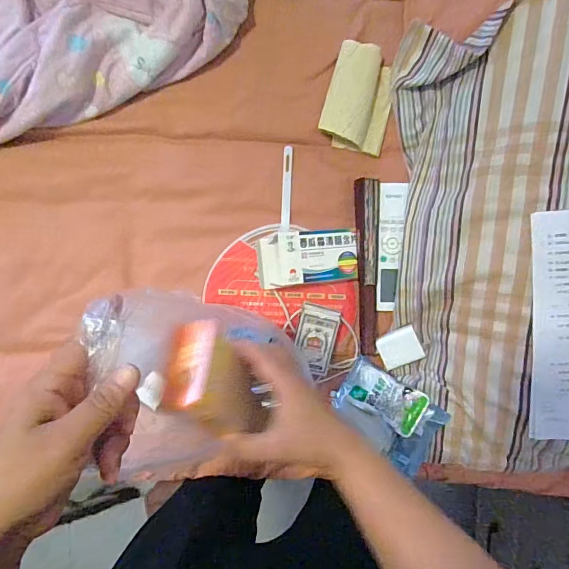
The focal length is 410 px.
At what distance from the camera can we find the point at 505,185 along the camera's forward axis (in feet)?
1.733

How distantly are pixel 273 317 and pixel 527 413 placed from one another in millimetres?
378

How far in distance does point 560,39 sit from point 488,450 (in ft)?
1.849

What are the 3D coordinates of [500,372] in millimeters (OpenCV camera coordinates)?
(295, 120, 538)

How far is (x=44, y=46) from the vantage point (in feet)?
1.859

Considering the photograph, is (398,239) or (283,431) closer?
(283,431)

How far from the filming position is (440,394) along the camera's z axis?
0.583 m

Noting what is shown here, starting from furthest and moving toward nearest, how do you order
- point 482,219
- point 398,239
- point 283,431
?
point 398,239 > point 482,219 > point 283,431

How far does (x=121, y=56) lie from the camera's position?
58.6cm

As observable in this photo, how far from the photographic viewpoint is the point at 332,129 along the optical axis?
608 millimetres

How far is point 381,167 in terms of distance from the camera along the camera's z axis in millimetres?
627

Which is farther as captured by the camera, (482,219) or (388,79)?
(388,79)

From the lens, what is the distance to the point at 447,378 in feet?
1.898

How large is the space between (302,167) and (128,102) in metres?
0.270

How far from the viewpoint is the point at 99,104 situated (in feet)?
1.978

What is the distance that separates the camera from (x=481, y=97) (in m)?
0.558

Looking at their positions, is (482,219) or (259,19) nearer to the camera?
(482,219)

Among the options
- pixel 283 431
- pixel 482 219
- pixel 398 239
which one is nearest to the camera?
pixel 283 431

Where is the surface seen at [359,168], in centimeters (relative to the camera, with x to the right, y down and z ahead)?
(11.7, -17.9, 63.1)

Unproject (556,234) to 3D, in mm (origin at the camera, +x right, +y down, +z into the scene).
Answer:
(347, -64, 504)

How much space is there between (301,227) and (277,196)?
60 millimetres

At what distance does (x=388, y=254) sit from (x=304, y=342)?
0.610 ft

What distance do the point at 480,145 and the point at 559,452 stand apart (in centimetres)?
45.1
